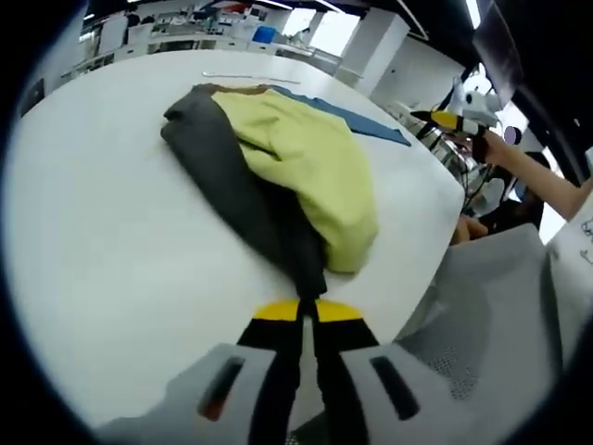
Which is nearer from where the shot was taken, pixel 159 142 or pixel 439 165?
pixel 159 142

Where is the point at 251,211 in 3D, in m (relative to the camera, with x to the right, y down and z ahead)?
(-0.042, -0.005, 0.150)

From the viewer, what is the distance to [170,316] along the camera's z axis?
90 millimetres

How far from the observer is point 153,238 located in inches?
4.43

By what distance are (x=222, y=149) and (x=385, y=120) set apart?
2.148 feet

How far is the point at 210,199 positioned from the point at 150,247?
0.066m

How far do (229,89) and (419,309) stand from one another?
461 millimetres

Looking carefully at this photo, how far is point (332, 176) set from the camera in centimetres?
16.1

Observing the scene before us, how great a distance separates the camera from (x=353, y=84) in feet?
11.002

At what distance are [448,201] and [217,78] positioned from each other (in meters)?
0.642

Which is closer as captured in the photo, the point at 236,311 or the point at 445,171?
the point at 236,311

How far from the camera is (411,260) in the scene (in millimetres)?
204

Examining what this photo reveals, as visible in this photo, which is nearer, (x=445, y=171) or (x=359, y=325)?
(x=359, y=325)

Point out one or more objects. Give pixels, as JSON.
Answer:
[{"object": "white table", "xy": [103, 241]}, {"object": "garment", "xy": [278, 185]}]

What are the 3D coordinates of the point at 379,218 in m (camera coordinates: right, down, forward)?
(0.090, 0.001, 0.225)

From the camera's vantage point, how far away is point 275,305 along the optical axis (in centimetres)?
10.4

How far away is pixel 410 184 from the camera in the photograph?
0.330 m

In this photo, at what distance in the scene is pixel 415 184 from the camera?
1.132ft
